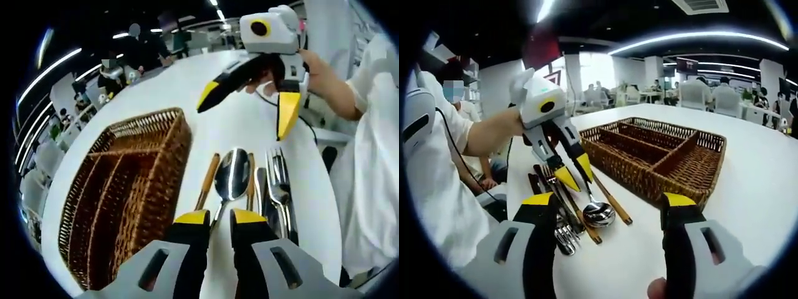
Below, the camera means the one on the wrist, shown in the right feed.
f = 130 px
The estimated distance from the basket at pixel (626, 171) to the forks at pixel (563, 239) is 147 millimeters.
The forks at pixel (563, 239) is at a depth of 126 millimeters.
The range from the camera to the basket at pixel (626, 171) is 216 millimeters.
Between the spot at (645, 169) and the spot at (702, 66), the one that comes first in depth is the spot at (645, 169).
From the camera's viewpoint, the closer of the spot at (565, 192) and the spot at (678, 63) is the spot at (565, 192).
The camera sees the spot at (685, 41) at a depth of 2808 millimeters.
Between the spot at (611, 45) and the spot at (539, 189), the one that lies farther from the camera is the spot at (611, 45).
